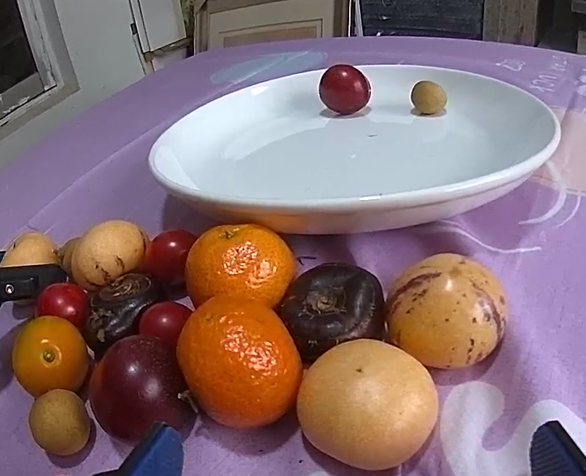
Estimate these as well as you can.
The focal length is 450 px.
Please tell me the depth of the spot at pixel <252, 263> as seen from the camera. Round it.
0.18 m
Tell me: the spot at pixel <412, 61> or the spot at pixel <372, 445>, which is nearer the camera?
the spot at pixel <372, 445>
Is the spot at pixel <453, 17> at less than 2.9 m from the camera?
yep
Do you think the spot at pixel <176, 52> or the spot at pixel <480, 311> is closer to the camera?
the spot at pixel <480, 311>
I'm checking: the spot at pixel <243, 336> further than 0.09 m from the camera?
yep
